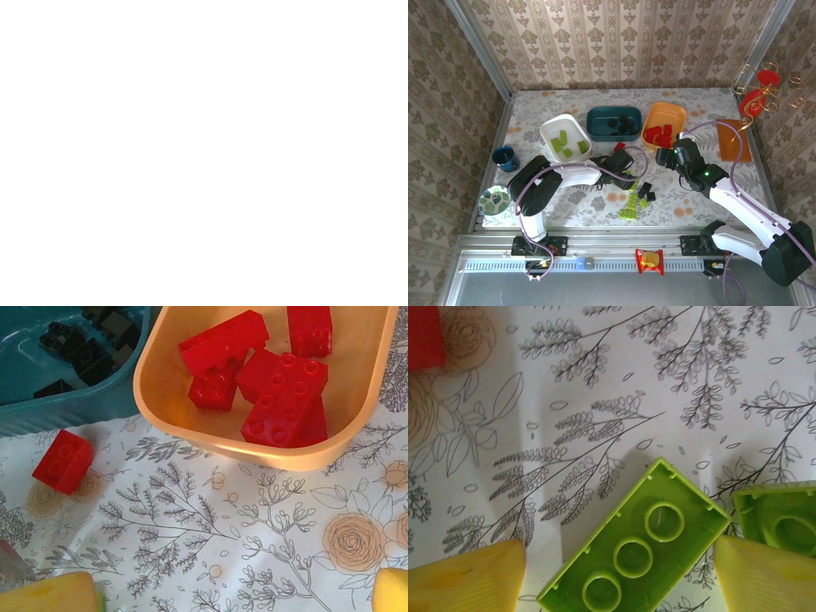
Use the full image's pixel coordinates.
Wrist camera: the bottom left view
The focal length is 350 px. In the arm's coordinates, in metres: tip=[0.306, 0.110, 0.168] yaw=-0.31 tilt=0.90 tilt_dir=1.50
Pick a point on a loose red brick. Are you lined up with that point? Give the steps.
Loose red brick: pixel (63, 461)
Spot straight below the gripper: (299, 603)
Error right in the image ≈ -0.182 m
Error up in the image ≈ 0.113 m
Image right, in the arm's axes = (cos(yaw), sin(yaw)) = (cos(-0.31), sin(-0.31)) = (0.952, -0.305)
Image up, in the arm's axes = (-sin(yaw), cos(yaw)) = (0.305, 0.952)
Move = error right × image right + error up × image up = -0.182 × (0.952, -0.305) + 0.113 × (0.305, 0.952) = (-0.139, 0.163) m
Target = tip + move = (0.306, 0.110) + (-0.139, 0.163) = (0.167, 0.273) m
Distance to move = √((-0.139)² + 0.163²) = 0.214 m
Lined up (within 0.02 m)? 0.214 ≥ 0.02, so no
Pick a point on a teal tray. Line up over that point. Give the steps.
Teal tray: pixel (21, 338)
Spot straight below the gripper: (299, 603)
Error right in the image ≈ -0.284 m
Error up in the image ≈ 0.282 m
Image right, in the arm's axes = (cos(yaw), sin(yaw)) = (cos(-0.31), sin(-0.31)) = (0.952, -0.305)
Image up, in the arm's axes = (-sin(yaw), cos(yaw)) = (0.305, 0.952)
Move = error right × image right + error up × image up = -0.284 × (0.952, -0.305) + 0.282 × (0.305, 0.952) = (-0.184, 0.355) m
Target = tip + move = (0.306, 0.110) + (-0.184, 0.355) = (0.122, 0.465) m
Distance to move = √((-0.184)² + 0.355²) = 0.400 m
Lined up before moving (within 0.02 m)? 0.400 ≥ 0.02, so no
